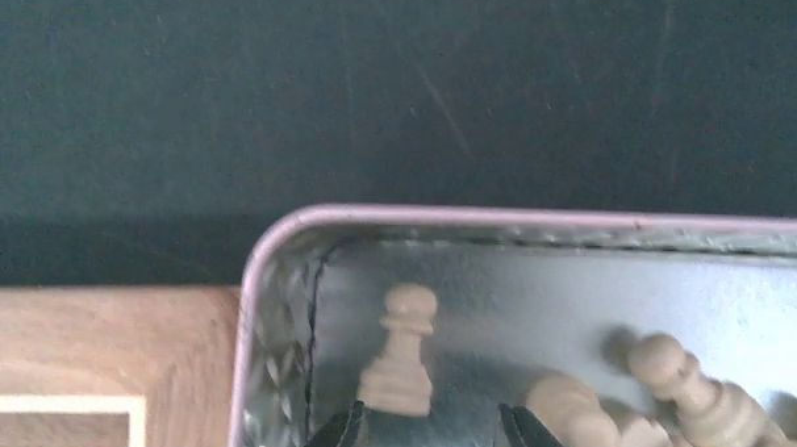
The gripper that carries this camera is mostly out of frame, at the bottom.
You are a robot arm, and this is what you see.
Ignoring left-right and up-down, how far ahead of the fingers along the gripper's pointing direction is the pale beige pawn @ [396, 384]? Approx. 1.8 cm.
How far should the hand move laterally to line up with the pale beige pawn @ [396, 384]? 0.7 cm left.
